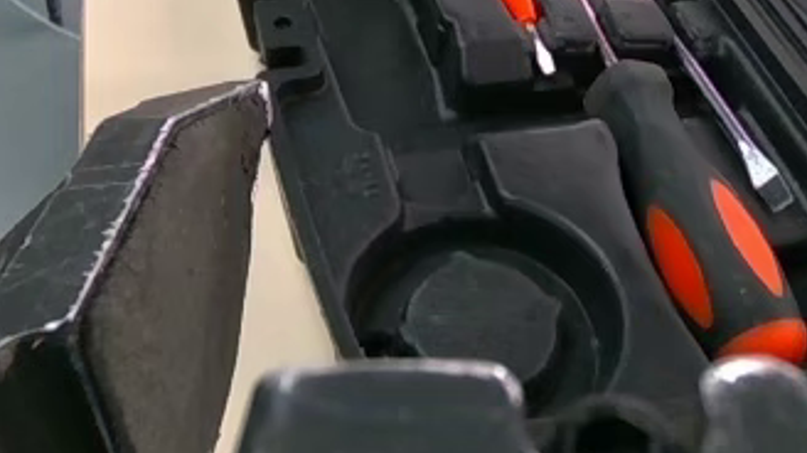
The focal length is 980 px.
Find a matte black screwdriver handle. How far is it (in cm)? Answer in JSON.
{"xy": [717, 262], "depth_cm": 21.0}
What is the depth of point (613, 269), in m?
0.209
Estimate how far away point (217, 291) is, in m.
0.082
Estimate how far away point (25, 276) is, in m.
0.061
